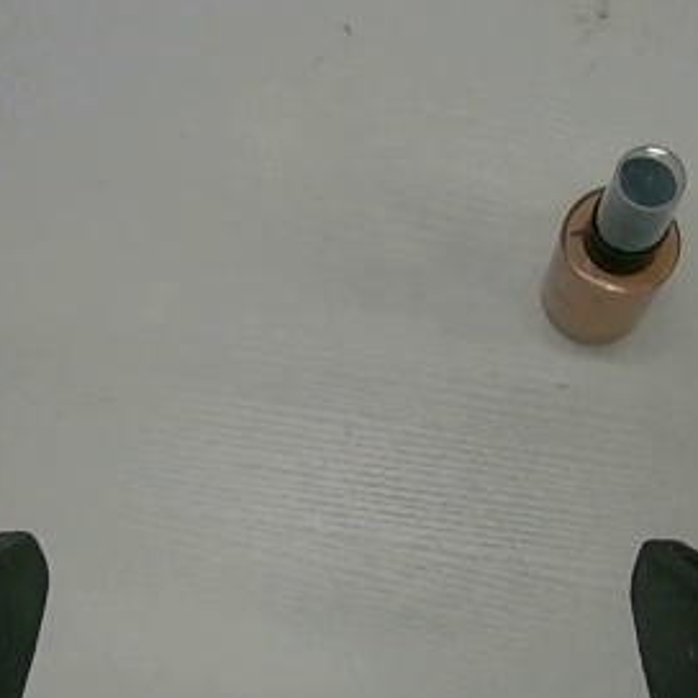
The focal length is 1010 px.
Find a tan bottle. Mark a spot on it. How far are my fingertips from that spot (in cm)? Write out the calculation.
Where the fingertips would meet: pixel (336, 558), depth ≈ 14.9 cm
Tan bottle: pixel (617, 257), depth ≈ 28.5 cm
Ahead = object depth - fingertip depth = 28.5 - 14.9 = 13.6 cm
Right of the fingertips ≈ 7.5 cm
Down from the fingertips ≈ -7.0 cm
Total distance = √(ahead² + right² + down²) = √(13.6² + 7.5² + (-7.0)²) = 17.0 cm
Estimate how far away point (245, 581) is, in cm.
33.7
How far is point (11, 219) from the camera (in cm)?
36.6
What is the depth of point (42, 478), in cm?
34.7
